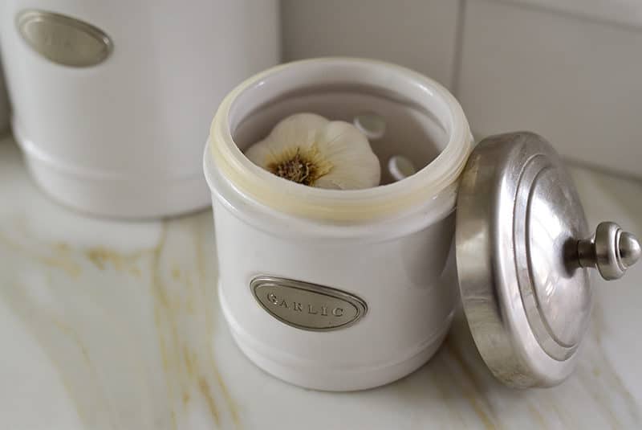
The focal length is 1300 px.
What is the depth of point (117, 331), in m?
0.631
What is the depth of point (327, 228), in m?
0.543
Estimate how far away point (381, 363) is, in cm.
59.2
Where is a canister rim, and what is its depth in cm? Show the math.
Location: (339, 199)
Endpoints: (205, 163), (469, 151)
Span in pixels = √((469 − 205)² + (163 − 151)²) = 264 px
Real span ≈ 11.3 cm
Distance = focal length × real span ÷ span in pixels = 1300 × 11.3 ÷ 264 = 55.6 cm
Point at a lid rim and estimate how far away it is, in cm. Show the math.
Location: (504, 262)
Endpoints: (492, 137), (516, 385)
Span in pixels = √((516 − 492)² + (385 − 137)²) = 249 px
Real span ≈ 10.5 cm
Distance = focal length × real span ÷ span in pixels = 1300 × 10.5 ÷ 249 = 54.8 cm
